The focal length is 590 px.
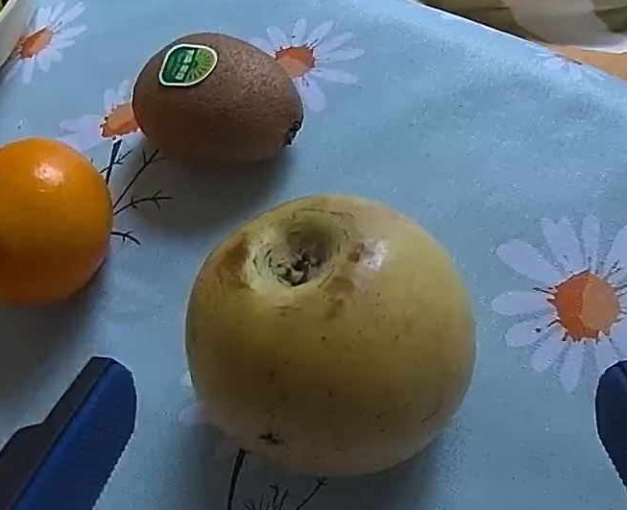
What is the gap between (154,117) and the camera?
0.658 feet

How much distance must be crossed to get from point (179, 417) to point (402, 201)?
0.10 metres

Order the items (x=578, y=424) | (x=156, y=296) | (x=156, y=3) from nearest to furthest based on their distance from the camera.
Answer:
(x=578, y=424), (x=156, y=296), (x=156, y=3)

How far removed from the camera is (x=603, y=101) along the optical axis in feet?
0.65

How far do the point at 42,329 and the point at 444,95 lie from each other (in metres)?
0.17

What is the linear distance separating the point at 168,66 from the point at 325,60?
68mm

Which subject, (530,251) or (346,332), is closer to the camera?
(346,332)

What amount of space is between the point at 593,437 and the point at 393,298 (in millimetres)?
82

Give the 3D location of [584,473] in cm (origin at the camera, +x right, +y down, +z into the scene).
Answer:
(7.5, 6.4, 14.7)

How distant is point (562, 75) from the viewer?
208 mm

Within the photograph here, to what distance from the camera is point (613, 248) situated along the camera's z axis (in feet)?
0.57

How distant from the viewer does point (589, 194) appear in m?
0.18

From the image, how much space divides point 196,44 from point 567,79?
141mm

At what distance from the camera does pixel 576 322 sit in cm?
16.6

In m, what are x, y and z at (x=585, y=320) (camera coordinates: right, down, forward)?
(0.082, 0.021, 0.166)

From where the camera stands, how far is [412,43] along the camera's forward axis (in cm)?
22.8

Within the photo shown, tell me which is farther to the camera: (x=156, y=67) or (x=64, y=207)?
(x=156, y=67)

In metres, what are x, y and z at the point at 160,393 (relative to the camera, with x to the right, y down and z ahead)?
(-0.049, 0.045, 0.182)

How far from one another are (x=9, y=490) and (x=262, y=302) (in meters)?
0.06

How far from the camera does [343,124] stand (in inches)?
8.46

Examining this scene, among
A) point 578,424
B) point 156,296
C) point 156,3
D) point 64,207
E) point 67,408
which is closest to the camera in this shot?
point 67,408

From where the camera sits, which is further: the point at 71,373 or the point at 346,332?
the point at 71,373

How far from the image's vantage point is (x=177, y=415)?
0.18 meters
